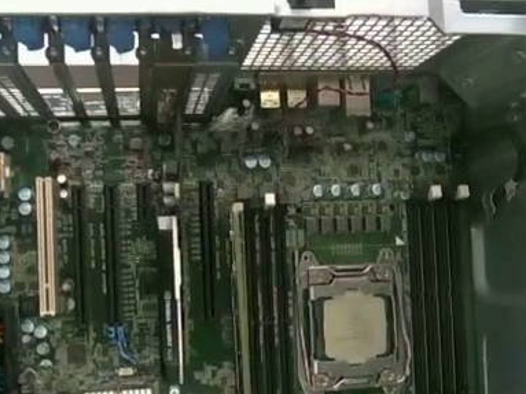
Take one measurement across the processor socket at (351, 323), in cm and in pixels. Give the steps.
True span ≈ 8.3 cm
Edge pixels: (350, 265), (354, 388)
Span in the image = √((354 - 350)² + (388 - 265)²) = 123 px
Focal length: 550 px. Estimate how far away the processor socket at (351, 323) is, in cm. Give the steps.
Distance = focal length × true span / span in the image = 550 × 8.3 / 123 = 37.1 cm
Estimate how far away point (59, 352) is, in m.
0.346
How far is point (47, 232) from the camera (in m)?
0.336
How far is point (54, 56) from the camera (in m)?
0.244
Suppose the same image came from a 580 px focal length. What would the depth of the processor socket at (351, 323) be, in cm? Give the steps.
Distance = focal length × true span / span in the image = 580 × 8.3 / 123 = 39.1 cm
